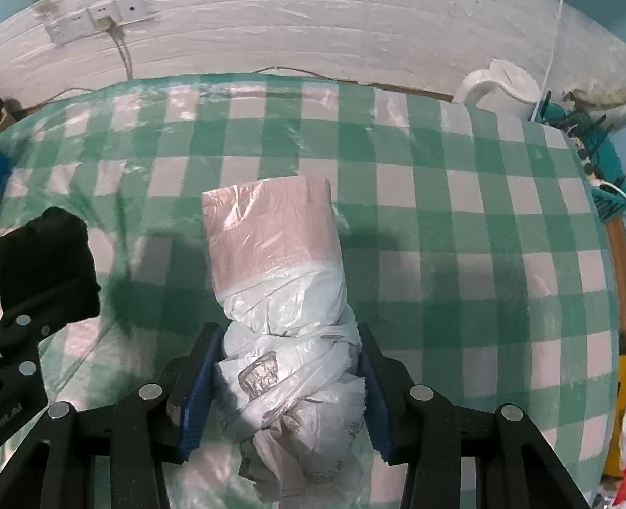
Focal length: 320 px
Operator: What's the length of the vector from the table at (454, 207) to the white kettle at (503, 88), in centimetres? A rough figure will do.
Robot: roughly 43 centimetres
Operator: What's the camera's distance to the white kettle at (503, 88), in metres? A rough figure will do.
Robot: roughly 0.46 metres
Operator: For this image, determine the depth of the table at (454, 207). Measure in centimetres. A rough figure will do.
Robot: roughly 23 centimetres
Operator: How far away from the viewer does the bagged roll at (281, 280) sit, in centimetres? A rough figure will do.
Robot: roughly 10 centimetres
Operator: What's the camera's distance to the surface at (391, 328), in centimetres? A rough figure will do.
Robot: roughly 21 centimetres
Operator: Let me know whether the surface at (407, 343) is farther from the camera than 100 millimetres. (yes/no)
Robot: yes
